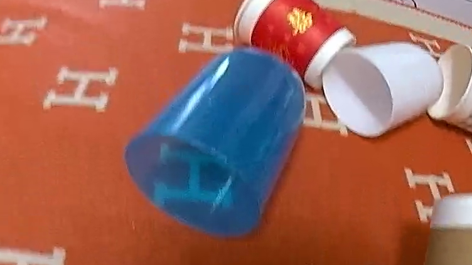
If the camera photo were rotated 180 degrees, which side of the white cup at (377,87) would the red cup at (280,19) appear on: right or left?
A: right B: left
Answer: A: right
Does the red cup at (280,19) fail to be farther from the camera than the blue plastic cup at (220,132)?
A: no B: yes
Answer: A: no
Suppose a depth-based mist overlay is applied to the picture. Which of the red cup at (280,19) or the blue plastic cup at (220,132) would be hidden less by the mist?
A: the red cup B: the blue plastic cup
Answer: B: the blue plastic cup
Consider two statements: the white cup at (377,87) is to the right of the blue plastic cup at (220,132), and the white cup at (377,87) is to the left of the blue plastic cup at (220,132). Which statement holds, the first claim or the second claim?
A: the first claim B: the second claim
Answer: A: the first claim
